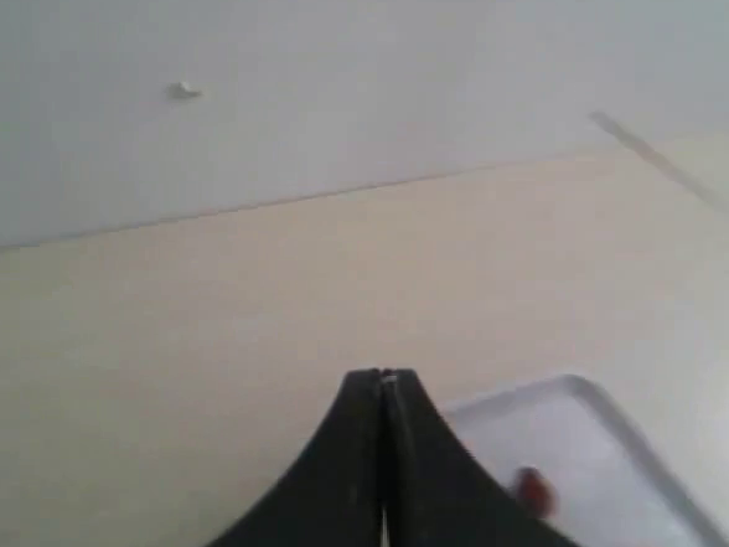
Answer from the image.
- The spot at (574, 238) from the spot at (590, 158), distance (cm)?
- Close to 17.3 cm.
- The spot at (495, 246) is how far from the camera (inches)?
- 23.0 in, roughly.
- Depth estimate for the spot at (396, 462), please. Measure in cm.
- Maybe 8.7 cm.
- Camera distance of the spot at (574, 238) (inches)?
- That's 24.2 in.
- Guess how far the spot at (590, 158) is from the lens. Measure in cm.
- 73.8 cm, roughly.
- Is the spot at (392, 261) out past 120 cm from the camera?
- No.
